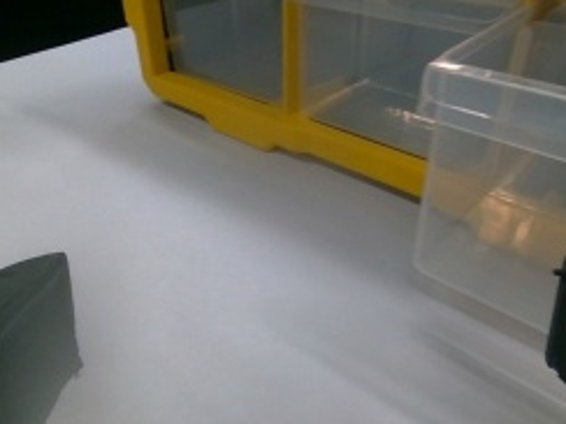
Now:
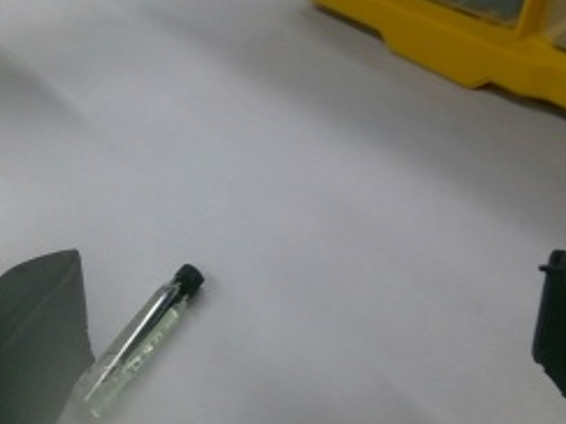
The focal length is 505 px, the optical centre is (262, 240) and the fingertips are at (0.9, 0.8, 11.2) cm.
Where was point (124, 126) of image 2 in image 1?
[2, 190]
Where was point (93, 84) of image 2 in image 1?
out of view
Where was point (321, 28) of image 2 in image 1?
[166, 117]
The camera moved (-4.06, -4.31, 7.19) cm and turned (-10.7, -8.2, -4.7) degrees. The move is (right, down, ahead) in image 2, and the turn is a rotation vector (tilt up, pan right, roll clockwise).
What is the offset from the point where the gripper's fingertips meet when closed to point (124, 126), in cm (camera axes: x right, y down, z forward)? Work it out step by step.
In image 1: (2, 190)
Lens distortion: small
With the camera's turn undone = (2, 190) rotated by (10.7, 8.2, 4.7) degrees = (88, 80)
Parallax in y = 80 - 126 = -46 px
Pixels from centre = 80 - 240 = -160 px
Depth = (focal length * move down - pixels from centre * move ahead) / parallax = (505 * (-4.31) - (-160) * 7.19) / (-46) = (-2176.55 - (-1150.4)) / (-46) = -1026.15 / (-46) = 22.3 cm
Right of the camera = (x - centre x) * depth / focal length = (124 - 262) * 22.3 / 505 = -6.1 cm
Down from the camera = (y - centre y) * depth / focal length = (126 - 240) * 22.3 / 505 = -5.0 cm
Offset = (right, down, depth) - fingertips = (-6.1, -5.0, 22.3) - (0.9, 0.8, 11.2) = (-7.0, -5.8, 11.1) cm
Between the fingers? no
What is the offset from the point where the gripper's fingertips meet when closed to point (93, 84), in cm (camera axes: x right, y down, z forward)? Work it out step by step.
In image 1: out of view, so can't triangulate
Estimated depth ~ 25.1 cm
Right of the camera = (x - centre x) * depth / focal length = (93 - 262) * 25.1 / 505 = -8.4 cm
Down from the camera = (y - centre y) * depth / focal length = (84 - 240) * 25.1 / 505 = -7.8 cm
Offset = (right, down, depth) - fingertips = (-8.4, -7.8, 25.1) - (0.9, 0.8, 11.2) = (-9.3, -8.6, 13.9) cm
Between the fingers? no
